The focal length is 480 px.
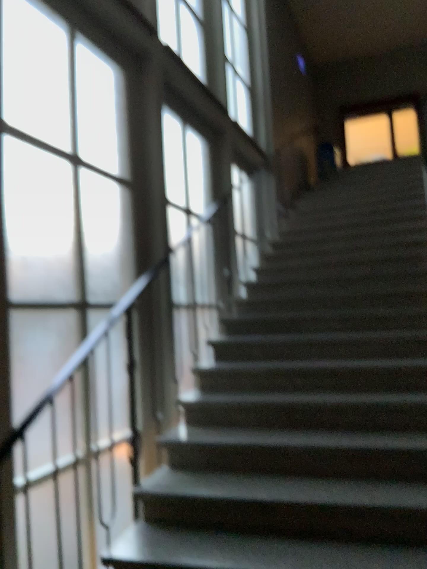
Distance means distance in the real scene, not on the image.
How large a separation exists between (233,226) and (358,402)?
8.00 ft

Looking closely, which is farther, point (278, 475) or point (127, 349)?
point (127, 349)

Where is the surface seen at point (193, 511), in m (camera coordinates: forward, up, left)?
(2.26, -1.09, 0.09)

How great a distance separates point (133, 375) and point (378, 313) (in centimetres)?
182

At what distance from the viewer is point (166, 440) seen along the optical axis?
2734 millimetres

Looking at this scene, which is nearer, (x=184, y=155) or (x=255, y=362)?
(x=255, y=362)

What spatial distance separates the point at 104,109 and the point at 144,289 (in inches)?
58.4

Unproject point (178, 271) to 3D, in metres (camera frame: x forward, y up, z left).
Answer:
(4.37, 0.06, 0.31)

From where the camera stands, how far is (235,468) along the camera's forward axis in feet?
8.22

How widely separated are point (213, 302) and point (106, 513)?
2097 millimetres

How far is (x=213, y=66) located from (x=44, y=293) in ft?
10.7

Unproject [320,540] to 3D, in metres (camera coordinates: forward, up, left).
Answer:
(2.05, -1.10, -0.45)

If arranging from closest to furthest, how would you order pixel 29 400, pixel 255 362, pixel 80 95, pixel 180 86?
pixel 29 400, pixel 80 95, pixel 255 362, pixel 180 86

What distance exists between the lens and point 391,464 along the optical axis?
231cm

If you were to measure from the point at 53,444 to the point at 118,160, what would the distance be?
7.50 feet

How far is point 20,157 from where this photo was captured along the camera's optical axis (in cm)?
223

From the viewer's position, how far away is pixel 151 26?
3.59 m

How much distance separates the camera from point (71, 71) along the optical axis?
9.70 ft

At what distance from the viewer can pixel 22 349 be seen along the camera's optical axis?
2129 mm

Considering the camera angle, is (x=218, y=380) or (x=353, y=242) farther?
(x=353, y=242)

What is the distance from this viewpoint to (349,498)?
83.2 inches

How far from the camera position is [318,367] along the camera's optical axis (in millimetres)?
3115

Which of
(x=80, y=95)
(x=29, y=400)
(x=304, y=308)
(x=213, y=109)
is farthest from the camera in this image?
(x=213, y=109)
